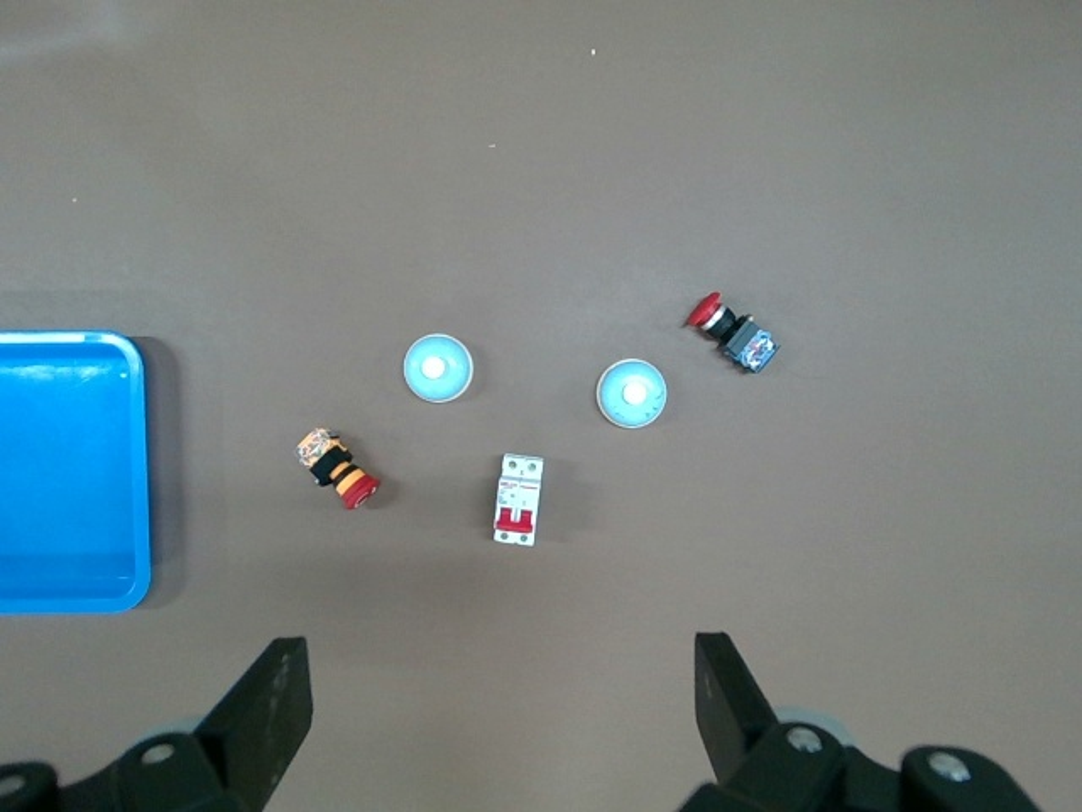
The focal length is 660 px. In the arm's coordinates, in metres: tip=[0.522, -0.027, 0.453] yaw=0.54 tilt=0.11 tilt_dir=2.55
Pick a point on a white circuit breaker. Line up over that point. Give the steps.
White circuit breaker: at (519, 481)
Going straight down, the gripper lands at: (551, 462)
Offset right in the picture ≈ -0.027 m
Offset up in the picture ≈ -0.010 m
Picture right, in the arm's axes = (cos(yaw), sin(yaw)) = (cos(0.54), sin(0.54)) = (0.858, 0.514)
Picture up, in the arm's axes = (-sin(yaw), cos(yaw)) = (-0.514, 0.858)
Move = offset right · picture right + offset up · picture up = -0.027 · (0.858, 0.514) + (-0.010) · (-0.514, 0.858) = (-0.018, -0.022) m
Goal = tip + move = (0.522, -0.027) + (-0.018, -0.022) = (0.504, -0.049) m
Distance to move = √((-0.018)² + (-0.022)²) = 0.028 m
Lined up before moving (within 0.02 m)? 0.028 ≥ 0.02, so no
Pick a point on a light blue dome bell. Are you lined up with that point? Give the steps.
Light blue dome bell: at (437, 367)
Going straight down, the gripper lands at: (551, 462)
Offset right in the picture ≈ -0.099 m
Offset up in the picture ≈ 0.090 m
Picture right, in the arm's axes = (cos(yaw), sin(yaw)) = (cos(0.54), sin(0.54)) = (0.858, 0.514)
Picture up, in the arm's axes = (-sin(yaw), cos(yaw)) = (-0.514, 0.858)
Move = offset right · picture right + offset up · picture up = -0.099 · (0.858, 0.514) + 0.090 · (-0.514, 0.858) = (-0.131, 0.026) m
Goal = tip + move = (0.522, -0.027) + (-0.131, 0.026) = (0.391, -0.001) m
Distance to move = √((-0.131)² + 0.026²) = 0.134 m
Lined up (within 0.02 m)? 0.134 ≥ 0.02, so no
